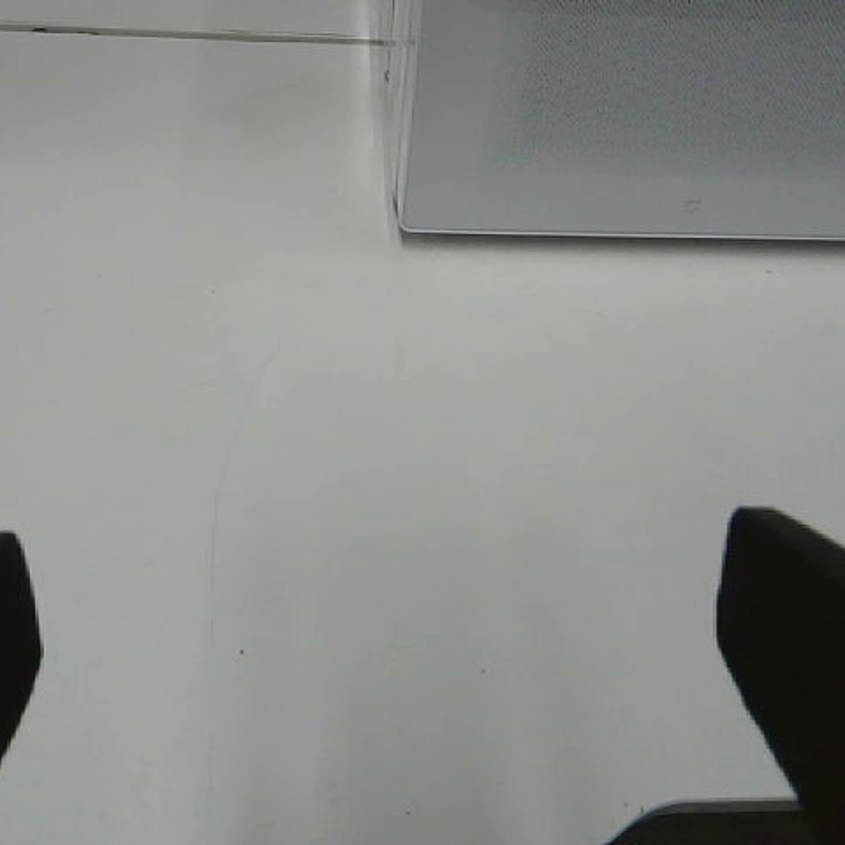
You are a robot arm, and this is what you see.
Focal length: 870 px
- How much more must the gripper move forward for its fingers to be level with the microwave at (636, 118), in millimetres?
- 402 millimetres
- What's the planar correction from the current tool axis to the microwave, in millimetres?
- 148 millimetres right, then 38 millimetres up
